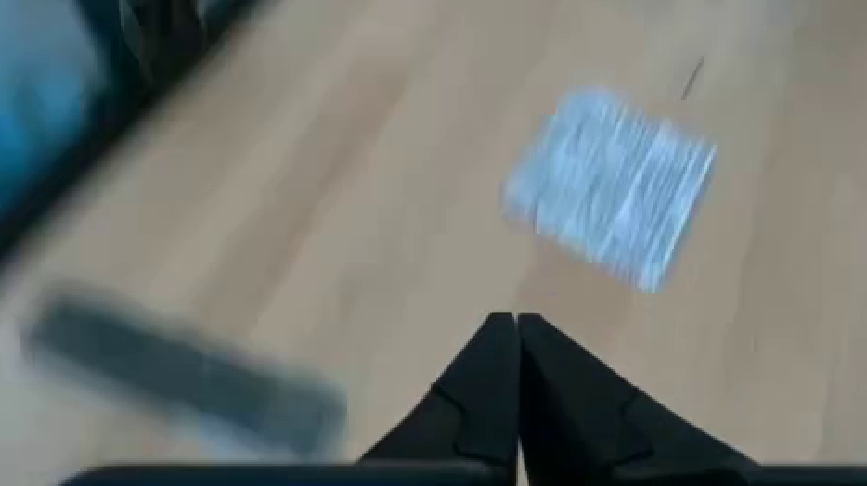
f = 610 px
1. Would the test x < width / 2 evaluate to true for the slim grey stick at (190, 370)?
yes
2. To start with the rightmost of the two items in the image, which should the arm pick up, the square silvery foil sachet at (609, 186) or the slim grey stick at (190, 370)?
the square silvery foil sachet
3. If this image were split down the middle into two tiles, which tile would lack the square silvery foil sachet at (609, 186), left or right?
left
